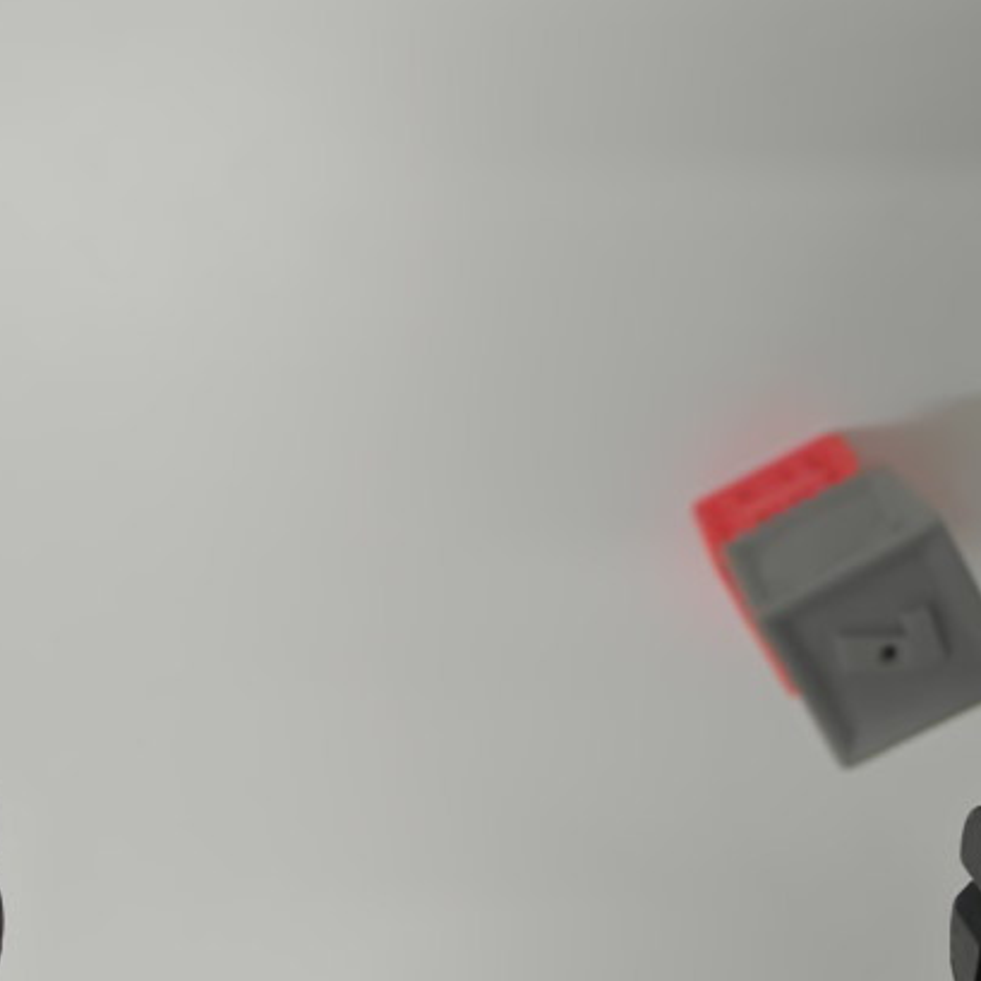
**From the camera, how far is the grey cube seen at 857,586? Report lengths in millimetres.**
About 320mm.

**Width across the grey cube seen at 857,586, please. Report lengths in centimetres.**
About 5.3cm.

